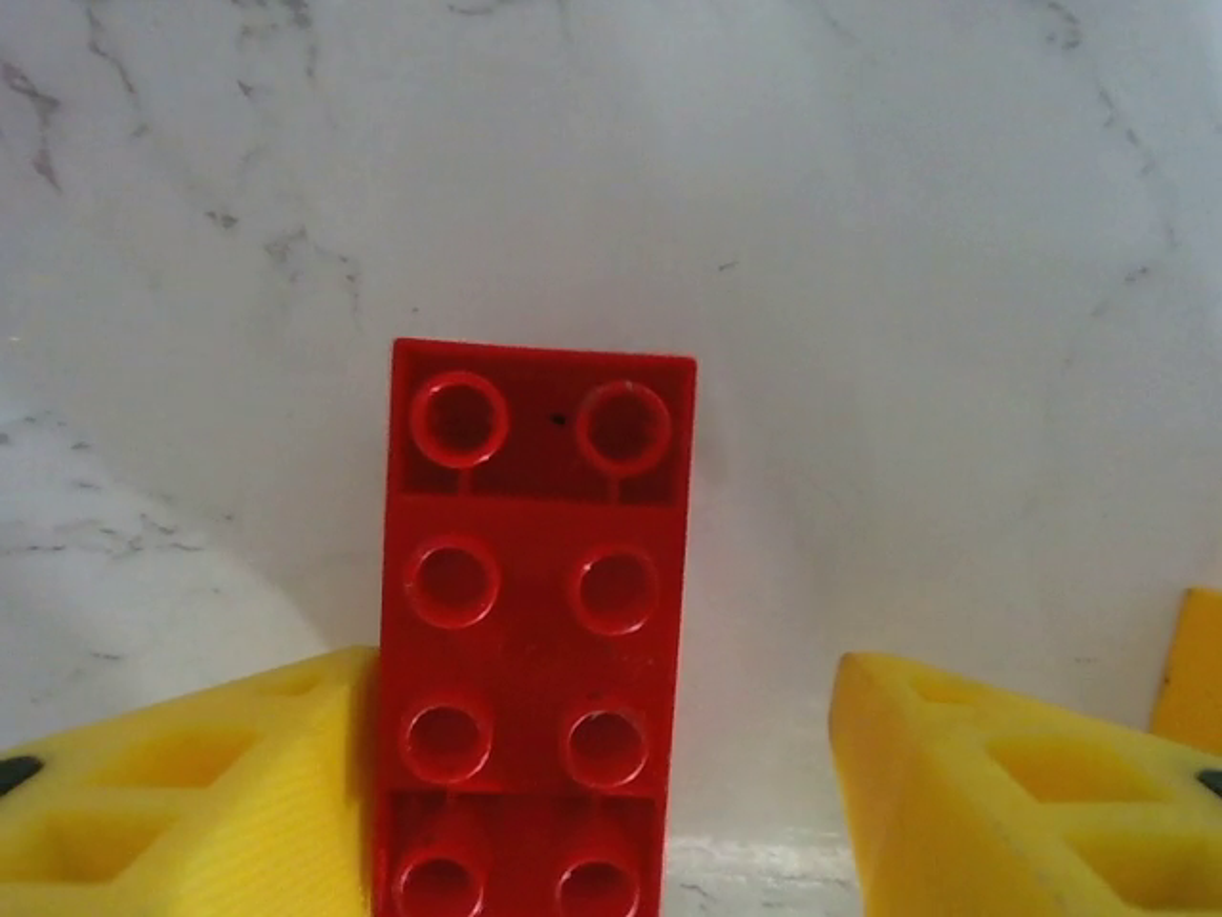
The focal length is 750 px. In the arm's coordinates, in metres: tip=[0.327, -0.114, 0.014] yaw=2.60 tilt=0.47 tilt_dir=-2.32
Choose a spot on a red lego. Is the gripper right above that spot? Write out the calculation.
Red lego: at (541, 574)
Going straight down, the gripper lands at: (615, 688)
Error right in the picture ≈ -0.009 m
Error up in the picture ≈ 0.019 m
Picture right, in the arm's axes = (cos(yaw), sin(yaw)) = (cos(2.60), sin(2.60)) = (-0.857, 0.516)
Picture up, in the arm's axes = (-sin(yaw), cos(yaw)) = (-0.516, -0.857)
Move = error right × picture right + error up × picture up = -0.009 × (-0.857, 0.516) + 0.019 × (-0.516, -0.857) = (-0.002, -0.021) m
Goal = tip + move = (0.327, -0.114) + (-0.002, -0.021) = (0.325, -0.135) m
Distance to move = √((-0.002)² + (-0.021)²) = 0.021 m
Lined up (within 0.02 m)? 0.021 ≥ 0.02, so no
